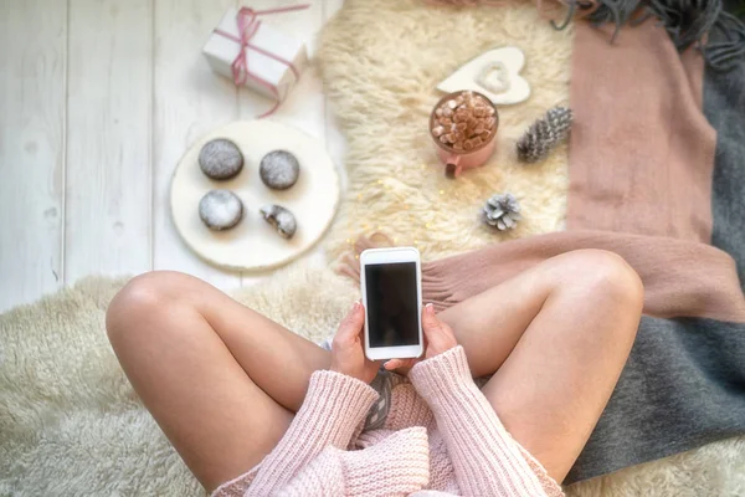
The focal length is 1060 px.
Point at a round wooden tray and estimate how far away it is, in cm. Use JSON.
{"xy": [255, 195], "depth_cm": 142.4}
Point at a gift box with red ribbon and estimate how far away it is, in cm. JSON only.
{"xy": [257, 52], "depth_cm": 143.0}
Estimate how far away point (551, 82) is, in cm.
145.2
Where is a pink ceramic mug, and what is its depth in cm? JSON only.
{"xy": [463, 157], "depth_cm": 138.0}
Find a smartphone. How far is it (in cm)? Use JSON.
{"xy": [391, 302], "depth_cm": 120.9}
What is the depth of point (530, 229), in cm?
140.5
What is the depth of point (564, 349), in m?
1.177
